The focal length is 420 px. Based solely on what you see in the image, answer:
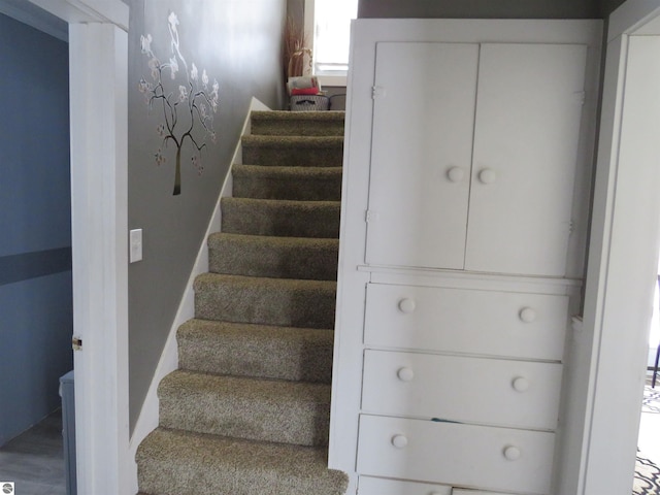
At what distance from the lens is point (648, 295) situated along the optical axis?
1219mm

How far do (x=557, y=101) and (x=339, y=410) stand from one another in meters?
1.27

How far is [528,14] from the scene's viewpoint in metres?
1.34

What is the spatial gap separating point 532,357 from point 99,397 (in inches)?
58.1

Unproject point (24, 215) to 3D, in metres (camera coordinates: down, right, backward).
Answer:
(-0.17, -1.58, -2.16)

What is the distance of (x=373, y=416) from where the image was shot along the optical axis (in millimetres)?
1501

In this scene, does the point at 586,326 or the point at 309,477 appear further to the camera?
the point at 309,477

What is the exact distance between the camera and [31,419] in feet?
7.55

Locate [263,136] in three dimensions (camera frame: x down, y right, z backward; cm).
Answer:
(-73, -44, -277)

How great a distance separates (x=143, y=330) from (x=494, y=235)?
4.39 ft

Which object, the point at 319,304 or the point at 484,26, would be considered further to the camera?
the point at 319,304

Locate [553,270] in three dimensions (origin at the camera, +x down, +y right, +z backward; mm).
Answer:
(76, 736, -1381)

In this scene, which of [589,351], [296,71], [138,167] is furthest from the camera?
[296,71]

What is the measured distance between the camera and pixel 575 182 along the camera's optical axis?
4.42ft

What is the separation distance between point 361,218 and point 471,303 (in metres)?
0.47

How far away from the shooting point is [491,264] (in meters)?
1.40

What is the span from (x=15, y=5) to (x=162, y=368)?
1.82m

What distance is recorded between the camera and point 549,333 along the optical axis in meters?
1.41

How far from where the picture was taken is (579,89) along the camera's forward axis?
1318 mm

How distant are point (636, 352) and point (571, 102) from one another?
786mm

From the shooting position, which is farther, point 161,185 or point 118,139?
point 161,185

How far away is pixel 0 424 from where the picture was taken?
2117mm

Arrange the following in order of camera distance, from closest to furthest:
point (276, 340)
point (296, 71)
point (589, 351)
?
point (589, 351) → point (276, 340) → point (296, 71)
